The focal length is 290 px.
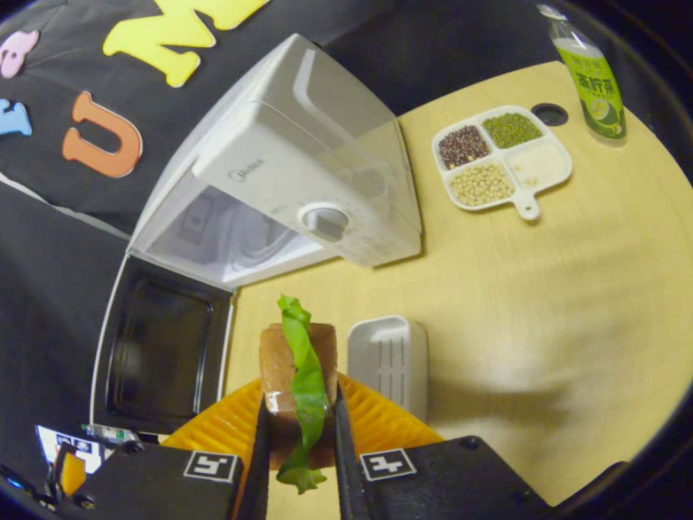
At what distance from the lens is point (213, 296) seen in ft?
1.564

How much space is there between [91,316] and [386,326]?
111.9 cm

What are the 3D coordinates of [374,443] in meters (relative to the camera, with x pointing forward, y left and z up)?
(0.080, -0.013, -0.071)

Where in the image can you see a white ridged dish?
(388, 360)

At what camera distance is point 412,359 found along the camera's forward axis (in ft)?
0.759

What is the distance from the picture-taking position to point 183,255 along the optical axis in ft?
1.450

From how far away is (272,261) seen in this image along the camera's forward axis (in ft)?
1.395

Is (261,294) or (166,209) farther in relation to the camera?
(261,294)

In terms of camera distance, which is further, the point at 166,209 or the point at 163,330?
the point at 163,330

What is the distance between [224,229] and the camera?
52.3 cm

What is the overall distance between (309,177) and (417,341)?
0.187 metres

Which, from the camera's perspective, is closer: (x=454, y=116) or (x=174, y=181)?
(x=174, y=181)

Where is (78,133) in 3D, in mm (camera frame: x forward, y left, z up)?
(473, 758, 453)

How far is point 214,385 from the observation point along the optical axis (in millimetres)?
417

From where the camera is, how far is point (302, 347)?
111 mm

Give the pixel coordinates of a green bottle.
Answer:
[592, 79]

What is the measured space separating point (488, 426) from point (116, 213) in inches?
49.88

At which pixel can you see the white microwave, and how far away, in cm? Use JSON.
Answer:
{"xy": [297, 172], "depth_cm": 19.1}

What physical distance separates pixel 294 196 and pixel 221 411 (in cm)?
17.5

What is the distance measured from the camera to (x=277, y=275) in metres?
0.472
